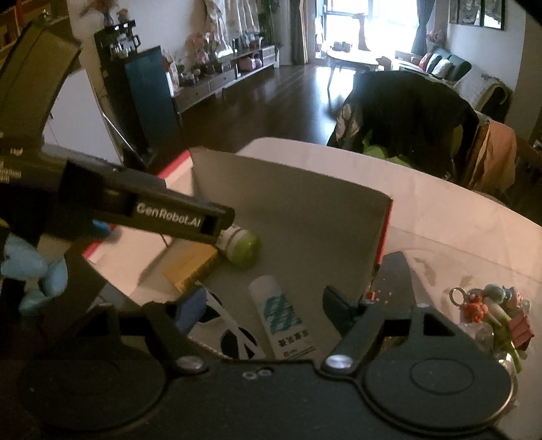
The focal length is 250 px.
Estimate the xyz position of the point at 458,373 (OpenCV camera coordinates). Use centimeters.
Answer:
(4.8, 3.5, 4.2)

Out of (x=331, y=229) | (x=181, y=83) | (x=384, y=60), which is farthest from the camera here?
(x=384, y=60)

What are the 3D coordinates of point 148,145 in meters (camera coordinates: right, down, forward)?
(-1.028, -0.749, 1.940)

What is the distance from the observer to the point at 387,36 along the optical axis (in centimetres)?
305.5

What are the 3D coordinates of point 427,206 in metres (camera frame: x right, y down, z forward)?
(0.290, -0.044, 0.387)

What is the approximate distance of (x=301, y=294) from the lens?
0.977ft

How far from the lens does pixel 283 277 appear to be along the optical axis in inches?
12.47

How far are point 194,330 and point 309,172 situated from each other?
0.229 meters

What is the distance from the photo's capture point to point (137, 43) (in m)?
1.594

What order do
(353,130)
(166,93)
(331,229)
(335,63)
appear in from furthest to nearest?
(335,63) > (166,93) > (353,130) > (331,229)

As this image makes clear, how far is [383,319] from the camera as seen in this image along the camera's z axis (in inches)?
3.14

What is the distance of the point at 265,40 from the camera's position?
10.859 ft

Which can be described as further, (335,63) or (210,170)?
(335,63)

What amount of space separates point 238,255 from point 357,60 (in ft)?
10.851

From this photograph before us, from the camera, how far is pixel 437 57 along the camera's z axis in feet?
6.857

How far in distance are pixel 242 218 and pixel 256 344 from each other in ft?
0.647

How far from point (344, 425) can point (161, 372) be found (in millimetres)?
42

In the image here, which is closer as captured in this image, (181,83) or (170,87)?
(170,87)

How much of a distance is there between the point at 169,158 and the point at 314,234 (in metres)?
1.973

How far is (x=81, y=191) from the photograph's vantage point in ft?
0.280

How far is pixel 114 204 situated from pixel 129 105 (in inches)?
85.41

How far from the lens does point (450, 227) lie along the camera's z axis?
0.352m

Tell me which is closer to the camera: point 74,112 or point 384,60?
point 74,112
